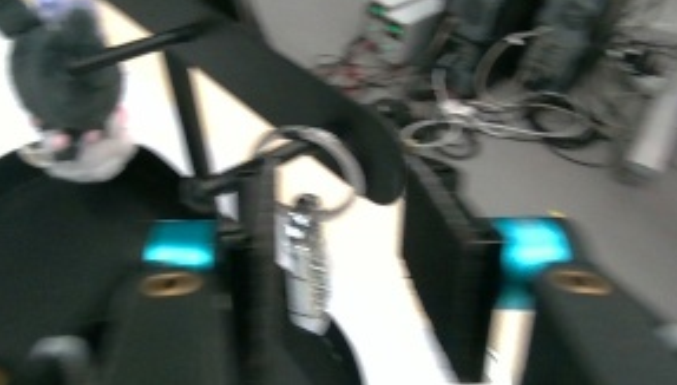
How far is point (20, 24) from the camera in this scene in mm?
251

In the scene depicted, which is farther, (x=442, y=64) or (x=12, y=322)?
(x=442, y=64)

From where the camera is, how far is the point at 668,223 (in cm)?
131.4

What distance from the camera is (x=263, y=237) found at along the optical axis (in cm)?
8.2

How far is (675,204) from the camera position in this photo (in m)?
1.358

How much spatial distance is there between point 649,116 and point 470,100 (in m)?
0.486

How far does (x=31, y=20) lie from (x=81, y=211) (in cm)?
13.4

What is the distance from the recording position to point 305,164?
41.0cm

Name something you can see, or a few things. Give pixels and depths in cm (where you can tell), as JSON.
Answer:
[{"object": "metal keychain", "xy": [303, 253]}, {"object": "short peg", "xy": [244, 180]}, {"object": "crossbar", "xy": [260, 53], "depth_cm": 14.1}]

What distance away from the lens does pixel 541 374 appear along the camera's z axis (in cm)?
6.8

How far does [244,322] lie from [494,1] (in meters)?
1.426

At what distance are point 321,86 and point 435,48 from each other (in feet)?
4.955

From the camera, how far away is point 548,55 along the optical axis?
5.063 ft

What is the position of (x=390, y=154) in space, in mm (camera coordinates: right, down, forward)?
(10, -8, 107)

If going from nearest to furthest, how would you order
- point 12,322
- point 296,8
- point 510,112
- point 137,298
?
point 137,298 < point 12,322 < point 510,112 < point 296,8

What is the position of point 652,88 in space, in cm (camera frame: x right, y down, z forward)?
(96.7, -32.4, 167.9)

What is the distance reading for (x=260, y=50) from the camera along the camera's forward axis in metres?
0.140

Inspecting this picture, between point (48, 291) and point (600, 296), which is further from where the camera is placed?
point (48, 291)
